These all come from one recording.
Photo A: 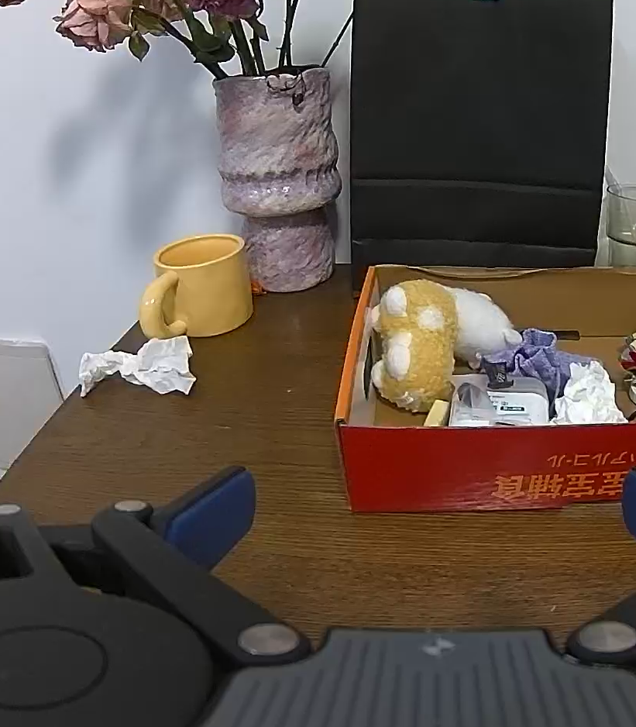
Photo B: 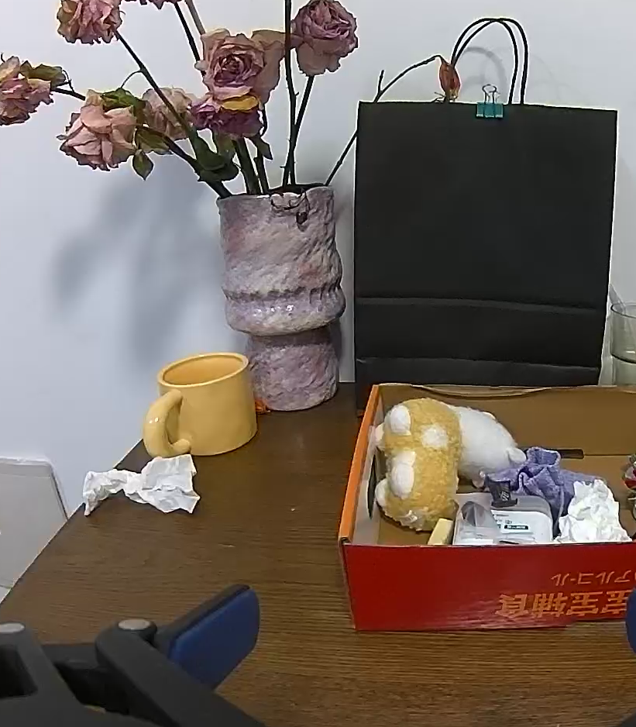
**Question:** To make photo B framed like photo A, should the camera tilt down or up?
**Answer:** down

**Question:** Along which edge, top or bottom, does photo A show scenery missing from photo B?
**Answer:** bottom

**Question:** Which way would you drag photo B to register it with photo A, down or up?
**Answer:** up

